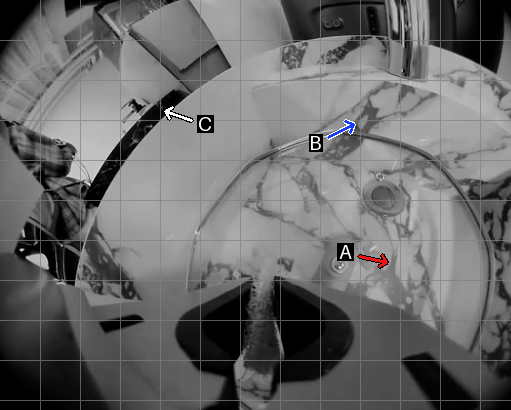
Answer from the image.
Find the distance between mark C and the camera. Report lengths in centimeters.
41.1 cm
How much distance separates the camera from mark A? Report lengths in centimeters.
10.3 cm
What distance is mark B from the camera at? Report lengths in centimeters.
12.6 cm
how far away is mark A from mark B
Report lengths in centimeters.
16.4 cm
